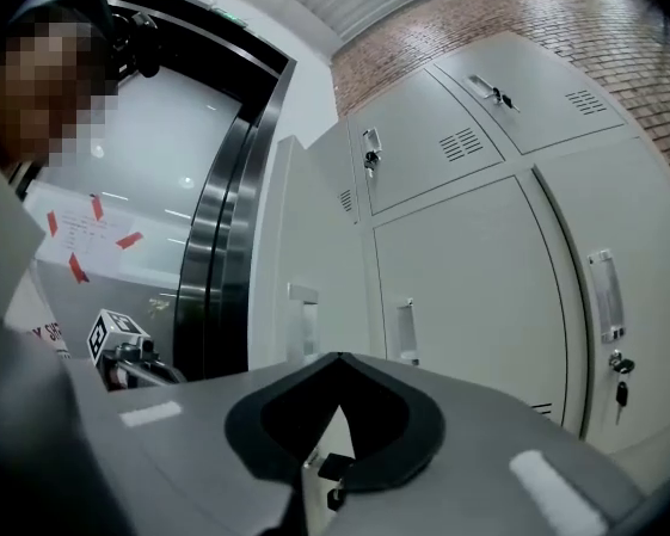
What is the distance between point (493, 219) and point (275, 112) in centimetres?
99.8

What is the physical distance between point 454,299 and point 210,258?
2.406ft

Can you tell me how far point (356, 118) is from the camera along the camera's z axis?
1.550 ft

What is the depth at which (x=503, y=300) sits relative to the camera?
176 millimetres

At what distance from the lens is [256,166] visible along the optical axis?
1.883 feet

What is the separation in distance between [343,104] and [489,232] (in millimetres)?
1775

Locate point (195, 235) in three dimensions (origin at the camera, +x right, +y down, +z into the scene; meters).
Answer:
(-0.513, -0.116, 0.571)

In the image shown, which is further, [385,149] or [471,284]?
[385,149]

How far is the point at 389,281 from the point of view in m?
0.304

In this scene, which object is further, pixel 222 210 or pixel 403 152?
pixel 222 210

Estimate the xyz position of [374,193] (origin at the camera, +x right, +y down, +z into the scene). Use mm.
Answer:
(84, -161, 366)

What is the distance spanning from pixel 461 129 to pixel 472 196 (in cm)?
15.6

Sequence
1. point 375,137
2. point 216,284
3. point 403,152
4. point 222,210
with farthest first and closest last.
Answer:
point 222,210, point 216,284, point 375,137, point 403,152

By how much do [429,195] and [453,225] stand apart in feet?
0.241

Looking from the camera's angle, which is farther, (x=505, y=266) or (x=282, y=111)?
(x=282, y=111)

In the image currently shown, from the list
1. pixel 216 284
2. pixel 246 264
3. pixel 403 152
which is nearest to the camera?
pixel 403 152

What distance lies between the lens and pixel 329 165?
512 mm

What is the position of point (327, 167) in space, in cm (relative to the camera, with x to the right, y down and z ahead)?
(-2.5, -31.0, 51.4)

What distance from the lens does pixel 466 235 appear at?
226 mm

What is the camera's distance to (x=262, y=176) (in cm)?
58.7

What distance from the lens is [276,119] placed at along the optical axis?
27.34 inches

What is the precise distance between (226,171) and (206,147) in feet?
0.550

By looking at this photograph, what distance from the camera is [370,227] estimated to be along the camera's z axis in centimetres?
35.6
